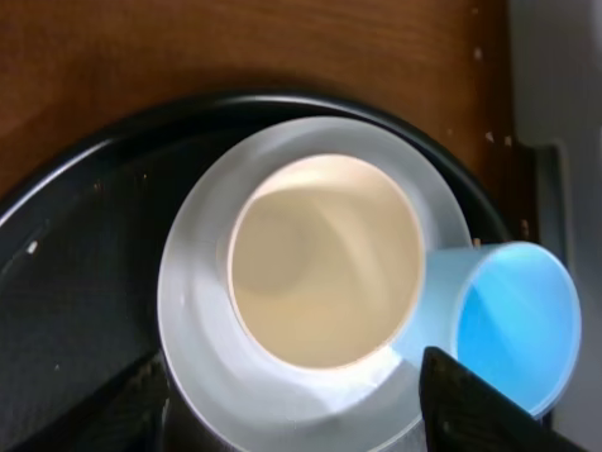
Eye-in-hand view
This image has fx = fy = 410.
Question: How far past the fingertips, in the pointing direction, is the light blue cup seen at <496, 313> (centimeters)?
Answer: 10.4 centimeters

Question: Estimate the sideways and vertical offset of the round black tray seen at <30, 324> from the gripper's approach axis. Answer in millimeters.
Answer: left by 123 millimeters; down by 53 millimeters

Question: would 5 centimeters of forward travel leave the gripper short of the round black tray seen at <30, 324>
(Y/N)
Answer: Y

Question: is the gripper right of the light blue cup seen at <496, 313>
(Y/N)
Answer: N

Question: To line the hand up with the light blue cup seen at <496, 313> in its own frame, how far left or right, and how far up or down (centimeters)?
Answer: right by 10.6 centimeters; down by 6.5 centimeters

